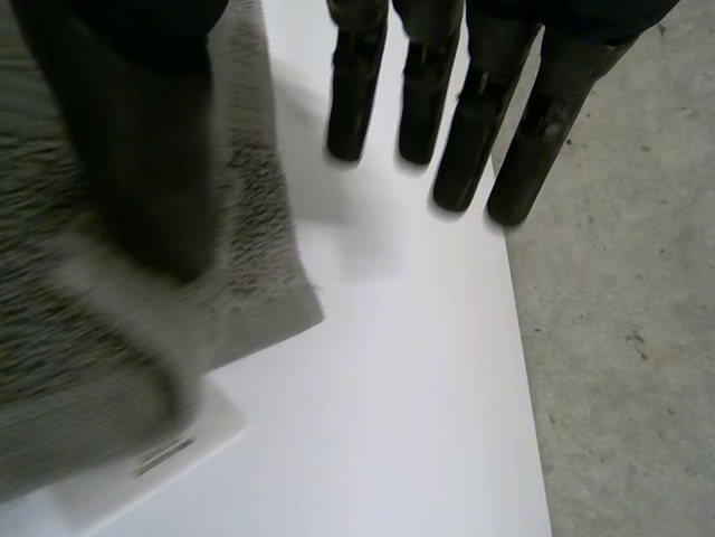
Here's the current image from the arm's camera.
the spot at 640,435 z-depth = 42 cm
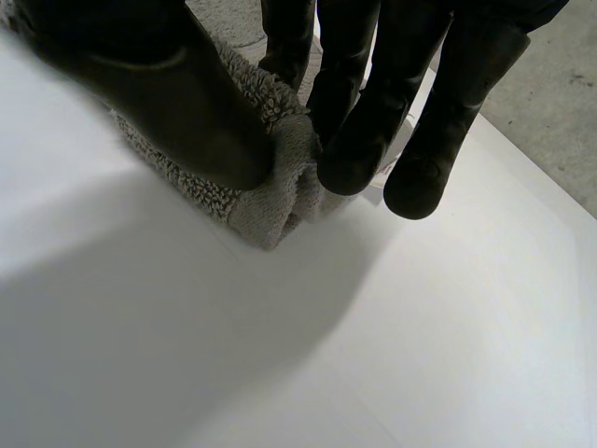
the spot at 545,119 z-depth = 51 cm
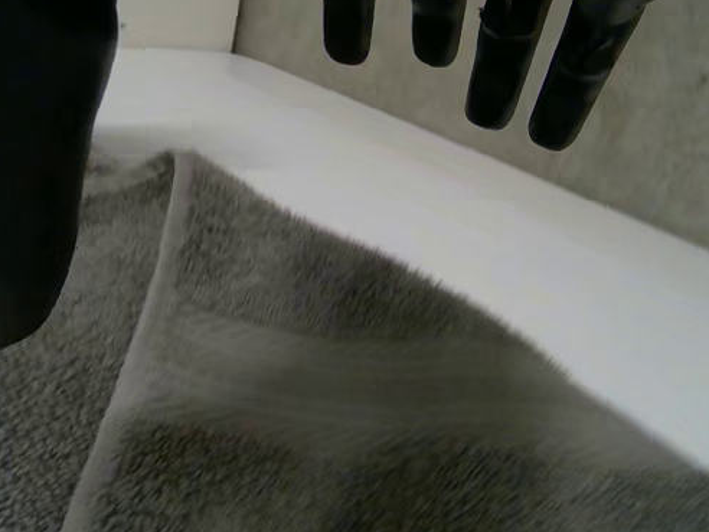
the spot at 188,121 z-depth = 55 cm
